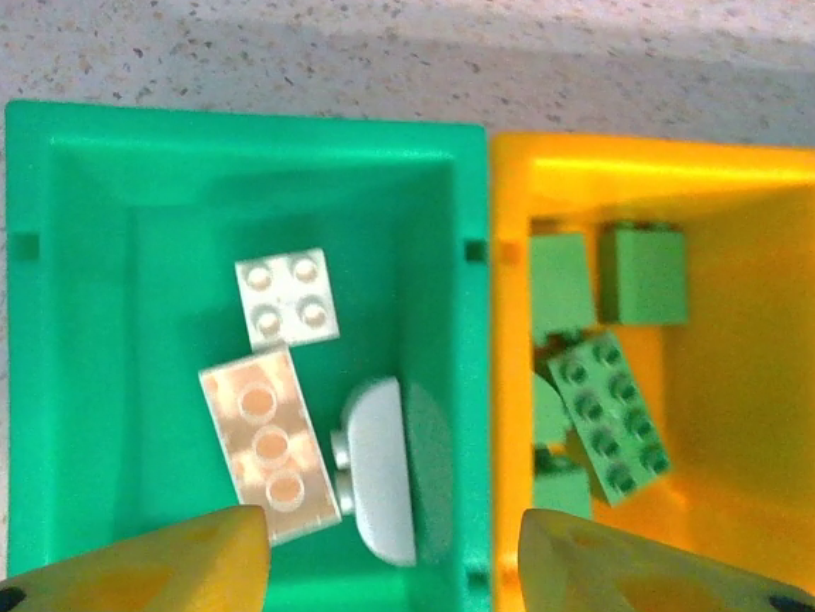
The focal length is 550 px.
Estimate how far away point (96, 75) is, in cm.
20.5
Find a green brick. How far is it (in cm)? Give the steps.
Position in the image: (562, 306)
Edges: (557, 234), (565, 331)
Apparent size = √((565 - 557)² + (331 - 234)²) = 97 px
Physical size ≈ 3.9 cm
Distance from the camera = focal length · physical size / apparent size = 550 · 3.9 / 97 = 22.1 cm
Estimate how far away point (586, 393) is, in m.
0.21
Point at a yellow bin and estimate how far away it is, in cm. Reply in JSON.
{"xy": [739, 384], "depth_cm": 19.4}
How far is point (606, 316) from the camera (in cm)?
22.9
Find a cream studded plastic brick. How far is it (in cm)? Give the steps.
Position in the image: (286, 289)
Edges: (279, 256), (295, 345)
Apparent size = √((295 - 279)² + (345 - 256)²) = 90 px
Physical size ≈ 3.2 cm
Distance from the camera = focal length · physical size / apparent size = 550 · 3.2 / 90 = 19.6 cm
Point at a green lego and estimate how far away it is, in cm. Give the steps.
Position in the image: (619, 441)
Edges: (573, 349), (634, 491)
Apparent size = √((634 - 573)² + (491 - 349)²) = 155 px
Physical size ≈ 6.1 cm
Distance from the camera = focal length · physical size / apparent size = 550 · 6.1 / 155 = 21.6 cm
